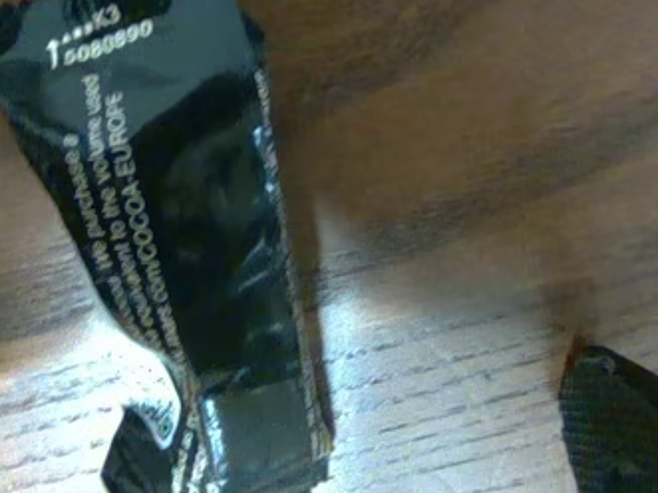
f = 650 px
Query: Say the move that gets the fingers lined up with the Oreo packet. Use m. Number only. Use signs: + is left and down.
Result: [+0.015, -0.052]
